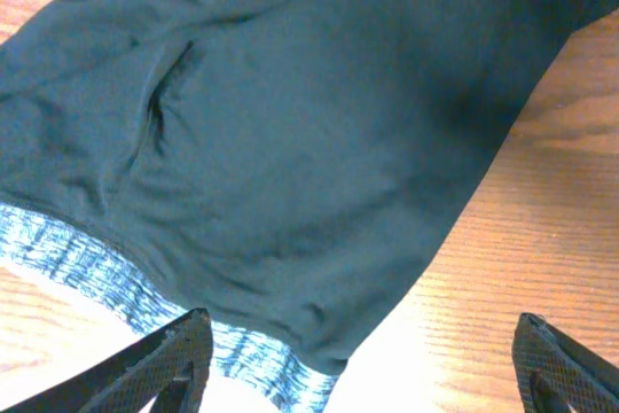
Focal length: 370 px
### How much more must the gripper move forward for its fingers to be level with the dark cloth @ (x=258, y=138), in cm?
I'd say 17.4 cm.

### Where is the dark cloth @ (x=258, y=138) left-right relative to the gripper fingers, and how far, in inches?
2.8 in left, more or less.

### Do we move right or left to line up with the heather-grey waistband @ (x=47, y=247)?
Left.

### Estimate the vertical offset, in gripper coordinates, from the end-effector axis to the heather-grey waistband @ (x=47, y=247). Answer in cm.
It's 6.2 cm down in the gripper's frame.

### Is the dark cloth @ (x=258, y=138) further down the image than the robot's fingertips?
No.

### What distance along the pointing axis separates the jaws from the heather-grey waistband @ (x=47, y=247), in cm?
The heather-grey waistband @ (x=47, y=247): 14.8 cm.

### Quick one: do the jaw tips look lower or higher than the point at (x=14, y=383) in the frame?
In the frame, the jaw tips appear higher than the point at (x=14, y=383).

